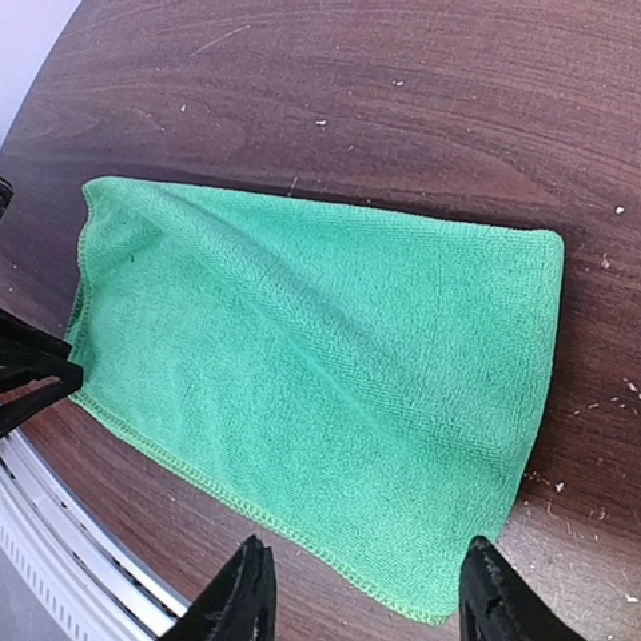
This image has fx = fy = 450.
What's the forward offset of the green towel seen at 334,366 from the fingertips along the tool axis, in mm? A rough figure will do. About 107 mm.
